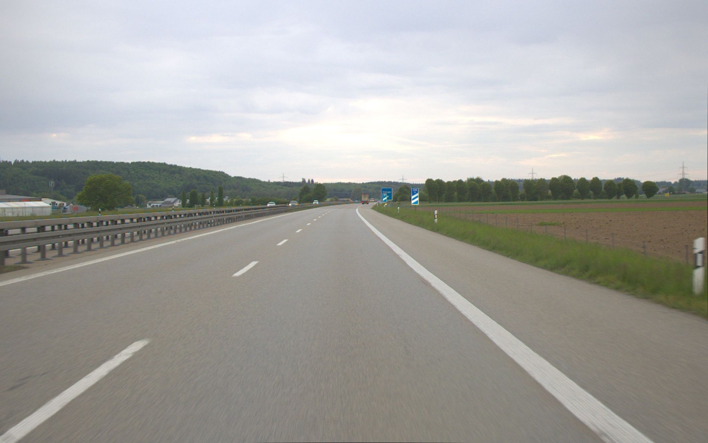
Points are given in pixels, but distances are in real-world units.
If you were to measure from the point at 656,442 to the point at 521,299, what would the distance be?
37.2 ft

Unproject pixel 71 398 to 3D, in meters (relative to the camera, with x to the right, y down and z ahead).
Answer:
(-2.14, 1.37, 9.63)

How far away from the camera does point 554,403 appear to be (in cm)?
962

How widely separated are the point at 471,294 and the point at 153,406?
11.7m

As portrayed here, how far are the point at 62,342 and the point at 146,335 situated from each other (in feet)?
3.54

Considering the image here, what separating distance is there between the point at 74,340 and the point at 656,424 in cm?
697

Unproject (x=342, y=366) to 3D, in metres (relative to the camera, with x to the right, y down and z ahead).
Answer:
(-0.08, 1.37, 11.67)

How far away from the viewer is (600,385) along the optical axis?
10.5m

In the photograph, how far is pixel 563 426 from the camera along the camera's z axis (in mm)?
8701

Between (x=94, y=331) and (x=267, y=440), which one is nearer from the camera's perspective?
(x=267, y=440)

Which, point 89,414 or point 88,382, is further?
point 88,382

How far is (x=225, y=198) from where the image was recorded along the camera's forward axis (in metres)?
73.6

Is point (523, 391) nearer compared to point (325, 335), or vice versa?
point (523, 391)

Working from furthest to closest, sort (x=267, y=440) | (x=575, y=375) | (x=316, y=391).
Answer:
(x=575, y=375)
(x=316, y=391)
(x=267, y=440)

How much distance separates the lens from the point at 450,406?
9.44 meters

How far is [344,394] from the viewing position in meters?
10.1

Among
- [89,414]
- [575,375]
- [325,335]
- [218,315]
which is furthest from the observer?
[218,315]

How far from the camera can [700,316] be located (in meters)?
17.1

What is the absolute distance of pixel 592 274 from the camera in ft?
84.2

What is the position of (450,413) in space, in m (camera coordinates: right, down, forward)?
(0.71, 1.41, 9.09)

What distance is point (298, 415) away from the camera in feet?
29.5

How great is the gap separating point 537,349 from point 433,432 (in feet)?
16.3

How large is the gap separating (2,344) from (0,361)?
143 cm
